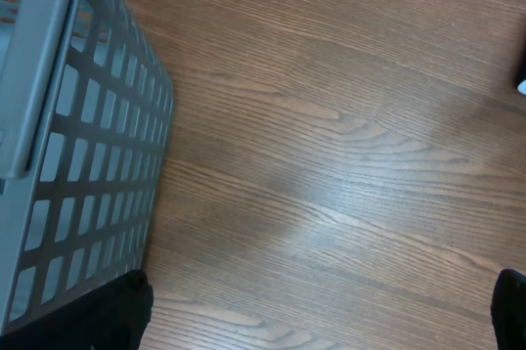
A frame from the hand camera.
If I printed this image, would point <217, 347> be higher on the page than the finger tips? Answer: No.
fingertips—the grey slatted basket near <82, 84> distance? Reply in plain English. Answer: Approximately 165mm.
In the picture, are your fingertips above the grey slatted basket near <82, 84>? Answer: No.
